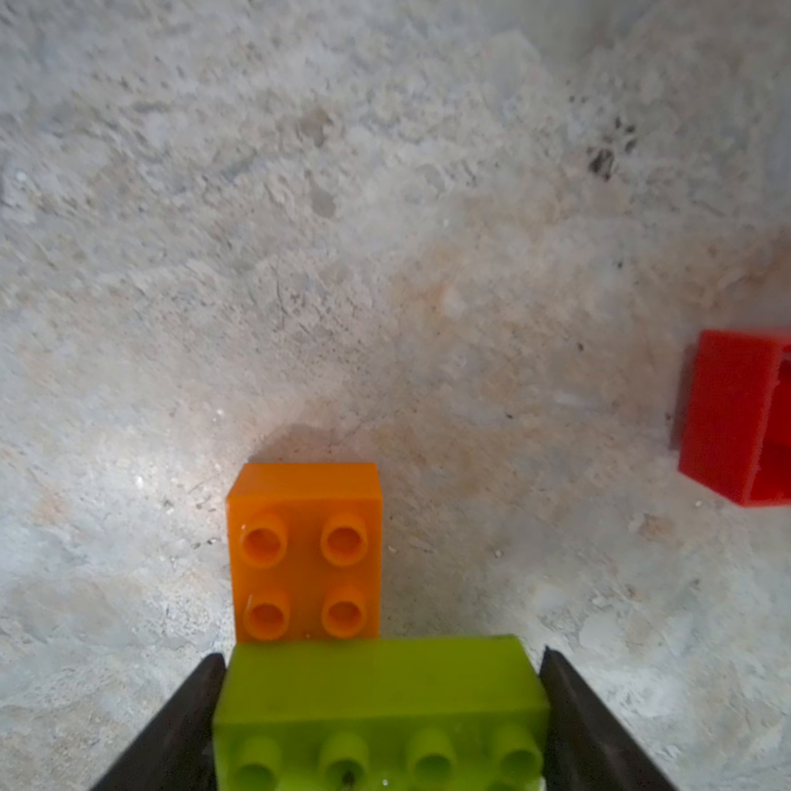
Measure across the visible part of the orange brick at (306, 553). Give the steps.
Physical span ≈ 3.0 cm
Endpoints: (229, 553), (381, 553)
Span in the image = 381 - 229 = 152 px
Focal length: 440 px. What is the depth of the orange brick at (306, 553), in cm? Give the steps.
Depth = focal length · physical span / span in the image = 440 · 3.0 / 152 = 8.7 cm
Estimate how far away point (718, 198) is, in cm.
9.8
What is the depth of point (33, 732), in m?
0.127
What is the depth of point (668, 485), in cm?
11.4
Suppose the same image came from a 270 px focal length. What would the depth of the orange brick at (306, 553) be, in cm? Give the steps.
Depth = focal length · physical span / span in the image = 270 · 3.0 / 152 = 5.3 cm
